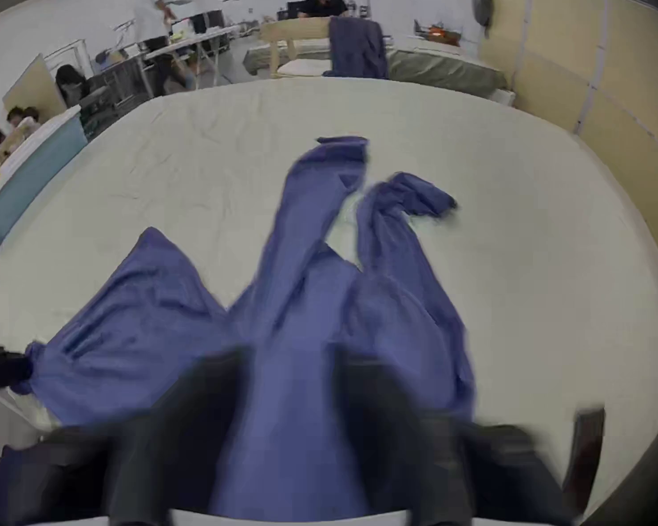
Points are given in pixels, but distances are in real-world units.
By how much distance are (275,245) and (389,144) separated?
322 millimetres

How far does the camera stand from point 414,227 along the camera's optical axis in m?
0.331

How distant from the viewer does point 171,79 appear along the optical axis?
263.9cm

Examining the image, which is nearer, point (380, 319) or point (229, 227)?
point (380, 319)

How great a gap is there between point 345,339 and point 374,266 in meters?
0.091

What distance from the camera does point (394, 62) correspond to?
135.1 cm

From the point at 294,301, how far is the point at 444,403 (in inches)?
7.22

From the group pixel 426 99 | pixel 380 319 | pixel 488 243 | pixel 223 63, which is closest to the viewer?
pixel 380 319

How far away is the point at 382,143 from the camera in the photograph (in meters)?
0.456

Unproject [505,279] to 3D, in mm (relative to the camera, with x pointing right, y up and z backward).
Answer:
(232, -27, -284)

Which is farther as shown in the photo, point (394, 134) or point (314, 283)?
point (394, 134)

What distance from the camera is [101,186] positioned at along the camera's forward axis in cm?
40.9

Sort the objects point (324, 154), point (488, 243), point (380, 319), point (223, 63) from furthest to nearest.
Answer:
point (223, 63)
point (324, 154)
point (488, 243)
point (380, 319)

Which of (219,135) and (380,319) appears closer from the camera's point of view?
(380,319)

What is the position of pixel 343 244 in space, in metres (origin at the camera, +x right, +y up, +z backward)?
(0.018, 0.023, -0.315)

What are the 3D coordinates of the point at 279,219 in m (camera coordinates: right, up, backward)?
(-0.066, 0.058, -0.329)

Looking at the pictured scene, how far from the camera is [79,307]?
24.7 cm

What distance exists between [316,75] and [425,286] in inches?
43.35

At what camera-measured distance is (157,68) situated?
7.371ft

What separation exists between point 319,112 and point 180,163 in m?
0.351

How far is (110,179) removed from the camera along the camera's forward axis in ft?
1.386

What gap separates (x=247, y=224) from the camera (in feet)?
1.101

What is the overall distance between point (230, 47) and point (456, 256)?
8.251 m
